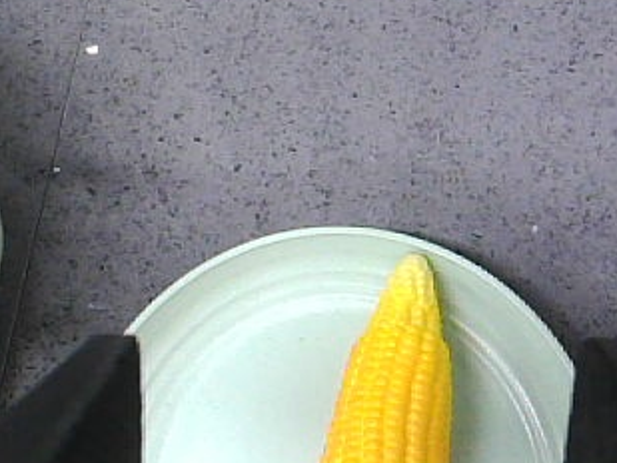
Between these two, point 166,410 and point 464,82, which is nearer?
point 166,410

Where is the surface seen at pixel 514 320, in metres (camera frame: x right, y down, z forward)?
(0.079, 0.034, 0.379)

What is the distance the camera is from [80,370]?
0.11 metres

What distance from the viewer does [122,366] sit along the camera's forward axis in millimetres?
109

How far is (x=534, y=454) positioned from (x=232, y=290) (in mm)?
130

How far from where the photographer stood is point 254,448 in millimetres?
385

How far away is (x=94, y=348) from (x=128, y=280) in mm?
307

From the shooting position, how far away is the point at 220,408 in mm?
389

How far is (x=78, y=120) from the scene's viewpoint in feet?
1.43

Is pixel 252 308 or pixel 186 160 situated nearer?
pixel 252 308

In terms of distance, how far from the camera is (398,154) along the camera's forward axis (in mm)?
424

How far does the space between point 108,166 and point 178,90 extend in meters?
0.04

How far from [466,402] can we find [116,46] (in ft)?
0.71

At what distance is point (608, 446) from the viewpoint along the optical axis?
0.10 meters

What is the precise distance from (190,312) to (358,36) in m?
0.15

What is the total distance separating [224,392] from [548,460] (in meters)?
0.12

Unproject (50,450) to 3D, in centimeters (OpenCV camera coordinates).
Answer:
(-2.3, 1.9, 9.1)

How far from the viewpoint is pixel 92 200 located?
1.395 feet

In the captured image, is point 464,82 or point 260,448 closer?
point 260,448

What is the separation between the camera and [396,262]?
1.282 feet

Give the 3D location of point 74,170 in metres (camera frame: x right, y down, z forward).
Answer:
(-0.100, -0.026, 0.429)
